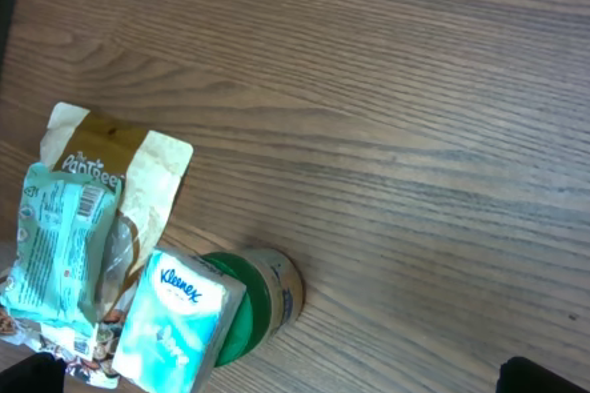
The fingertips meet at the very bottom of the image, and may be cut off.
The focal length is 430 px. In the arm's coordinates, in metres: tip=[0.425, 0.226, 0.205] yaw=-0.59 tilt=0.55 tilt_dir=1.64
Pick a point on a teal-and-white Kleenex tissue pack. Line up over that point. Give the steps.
Teal-and-white Kleenex tissue pack: pixel (187, 299)
Spot straight below the gripper: (402, 270)
Gap right in the image: about -0.096 m
Gap up in the image: about -0.008 m
Image right, in the arm's axes = (cos(yaw), sin(yaw)) = (cos(-0.59), sin(-0.59)) = (0.831, -0.556)
Image up, in the arm's axes = (-sin(yaw), cos(yaw)) = (0.556, 0.831)
Move = gap right * image right + gap up * image up = -0.096 * (0.831, -0.556) + (-0.008) * (0.556, 0.831) = (-0.084, 0.047) m
New position = tip + move = (0.425, 0.226) + (-0.084, 0.047) = (0.341, 0.273) m
Length of the move = sqrt((-0.084)^2 + 0.047^2) = 0.096 m
Lined up before moving (within 0.02 m)? 0.096 >= 0.02, so no
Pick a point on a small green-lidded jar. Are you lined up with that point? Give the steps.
Small green-lidded jar: pixel (261, 268)
Spot straight below the gripper: (402, 270)
Gap right in the image: about -0.080 m
Gap up in the image: about 0.003 m
Image right, in the arm's axes = (cos(yaw), sin(yaw)) = (cos(-0.59), sin(-0.59)) = (0.831, -0.556)
Image up, in the arm's axes = (-sin(yaw), cos(yaw)) = (0.556, 0.831)
Move = gap right * image right + gap up * image up = -0.080 * (0.831, -0.556) + 0.003 * (0.556, 0.831) = (-0.065, 0.047) m
New position = tip + move = (0.425, 0.226) + (-0.065, 0.047) = (0.360, 0.273) m
Length of the move = sqrt((-0.065)^2 + 0.047^2) = 0.080 m
Lined up (within 0.02 m)? 0.080 >= 0.02, so no
